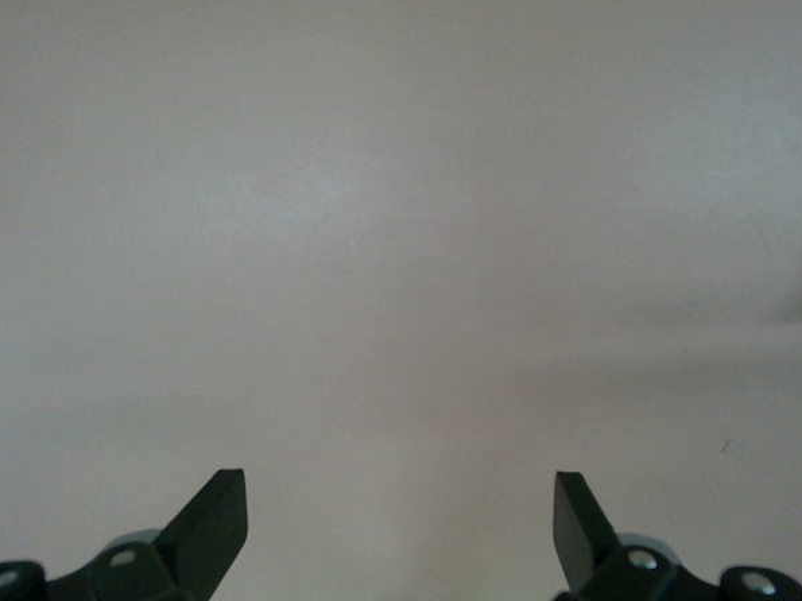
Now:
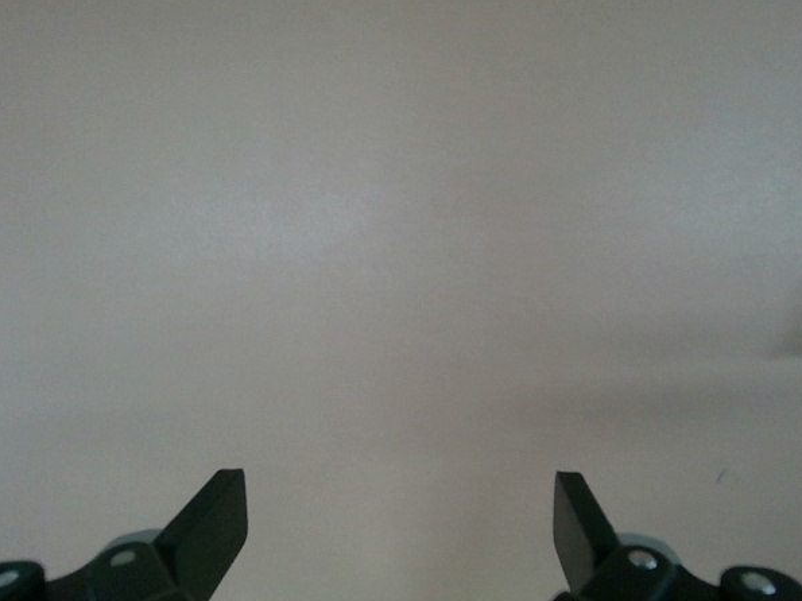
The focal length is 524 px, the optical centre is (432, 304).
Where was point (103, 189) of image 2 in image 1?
[78, 166]
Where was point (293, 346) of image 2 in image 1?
[282, 324]
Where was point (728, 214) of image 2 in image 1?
[733, 173]
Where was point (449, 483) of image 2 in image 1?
[447, 459]
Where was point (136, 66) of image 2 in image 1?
[105, 34]
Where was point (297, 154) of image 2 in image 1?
[278, 123]
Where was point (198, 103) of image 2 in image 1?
[172, 71]
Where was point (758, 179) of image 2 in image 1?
[764, 134]
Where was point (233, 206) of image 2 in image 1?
[214, 180]
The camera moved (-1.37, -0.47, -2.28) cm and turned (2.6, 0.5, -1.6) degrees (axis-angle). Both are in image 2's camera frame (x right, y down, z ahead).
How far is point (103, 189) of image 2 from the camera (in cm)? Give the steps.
Match in image 1: (78, 166)
Lens distortion: small
Without the rotation = (78, 166) rotated by (-2.6, -0.5, 1.6) degrees = (79, 181)
Parallax in x = 79 − 103 = -24 px
Pixels from centre = 79 − 432 = -353 px
Depth = (focal length × move right − pixels from centre × move ahead) / parallax = (524 × (-1.37) − (-353) × (-2.28)) / (-24) = (-717.88 − 804.84) / (-24) = -1522.72 / (-24) = 63.4 cm
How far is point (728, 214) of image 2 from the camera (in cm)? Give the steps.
Match in image 1: (733, 173)
Lens distortion: small
Without the rotation = (733, 173) rotated by (-2.6, -0.5, 1.6) degrees = (727, 207)
Parallax in y = 207 − 214 = -7 px, too small to triangulate
Depth by eye ≈ 60.3 cm
